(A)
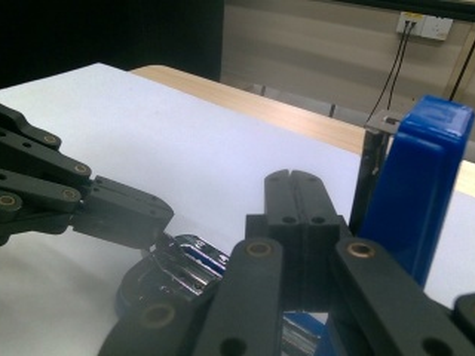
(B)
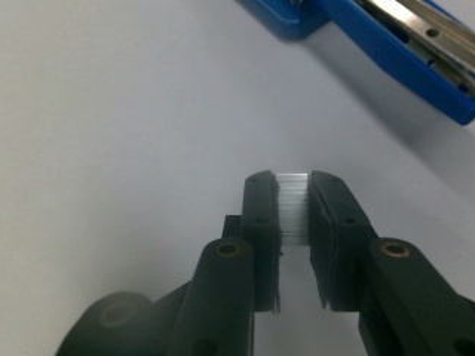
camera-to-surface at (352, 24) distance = 5.0 inches.
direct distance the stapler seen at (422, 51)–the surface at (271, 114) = 2.5 inches.
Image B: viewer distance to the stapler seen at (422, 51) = 4.3 inches.
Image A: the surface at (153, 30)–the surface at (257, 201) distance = 33.6 inches.
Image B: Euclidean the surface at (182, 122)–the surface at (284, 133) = 1.9 inches.
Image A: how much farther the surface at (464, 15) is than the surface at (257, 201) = 20.7 inches.
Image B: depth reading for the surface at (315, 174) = 3.8 inches.
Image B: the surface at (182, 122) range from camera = 6.0 inches.
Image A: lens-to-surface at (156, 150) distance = 11.7 inches.
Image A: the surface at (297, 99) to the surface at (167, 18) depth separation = 20.1 inches.
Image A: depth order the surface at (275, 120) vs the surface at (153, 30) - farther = The surface at (153, 30).
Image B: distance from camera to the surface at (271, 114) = 5.8 inches.
